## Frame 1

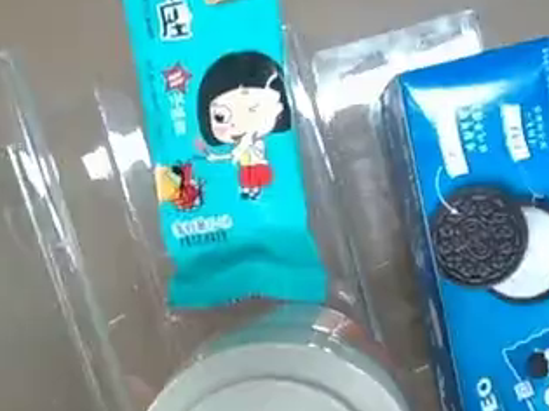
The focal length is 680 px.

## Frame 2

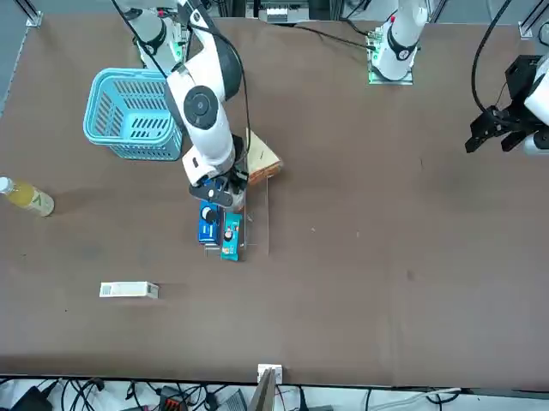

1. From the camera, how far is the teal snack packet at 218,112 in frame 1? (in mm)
216mm
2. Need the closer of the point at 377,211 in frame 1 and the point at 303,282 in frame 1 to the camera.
The point at 303,282 in frame 1
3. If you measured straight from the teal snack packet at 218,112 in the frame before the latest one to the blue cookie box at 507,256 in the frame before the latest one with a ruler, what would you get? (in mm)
123mm
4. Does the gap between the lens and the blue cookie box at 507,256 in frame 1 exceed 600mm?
No
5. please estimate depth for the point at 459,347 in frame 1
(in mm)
255mm
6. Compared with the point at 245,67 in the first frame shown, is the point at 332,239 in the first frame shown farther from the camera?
Yes
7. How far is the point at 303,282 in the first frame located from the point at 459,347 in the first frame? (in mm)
74mm
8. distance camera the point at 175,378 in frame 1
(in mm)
171mm
